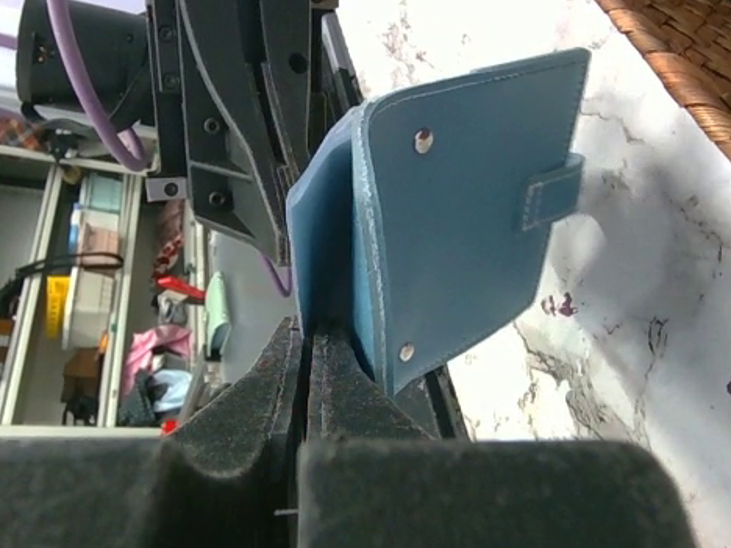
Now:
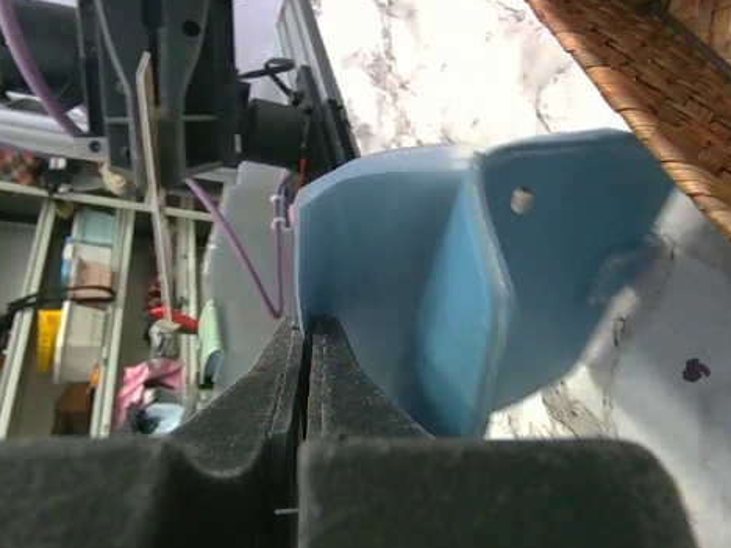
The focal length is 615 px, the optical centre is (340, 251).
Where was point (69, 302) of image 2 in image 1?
[77, 268]
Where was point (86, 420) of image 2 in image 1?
[95, 386]
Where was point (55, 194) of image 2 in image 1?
[62, 159]
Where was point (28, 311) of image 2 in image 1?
[37, 277]
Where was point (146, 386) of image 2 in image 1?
[154, 352]
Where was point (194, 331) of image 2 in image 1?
[201, 302]
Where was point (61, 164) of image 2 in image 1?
[68, 131]
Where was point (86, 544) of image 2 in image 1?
on the gripper
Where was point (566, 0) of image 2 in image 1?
out of view
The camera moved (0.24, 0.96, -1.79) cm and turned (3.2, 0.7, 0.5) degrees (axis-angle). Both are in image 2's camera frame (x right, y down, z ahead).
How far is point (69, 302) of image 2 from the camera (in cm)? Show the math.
In image 1: (77, 268)
Lens distortion: small
Corrected for the turn = (77, 268) rotated by (-3.2, -0.7, -0.5) degrees = (68, 305)
Shift in y = 305 - 302 = 3 px, too small to triangulate
Depth ≈ 236.4 cm
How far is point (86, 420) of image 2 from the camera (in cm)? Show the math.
In image 1: (95, 386)
Lens distortion: small
Corrected for the turn = (95, 386) rotated by (-3.2, -0.7, -0.5) degrees = (84, 425)
Shift in y = 425 - 420 = 5 px, too small to triangulate
Depth ≈ 228.1 cm
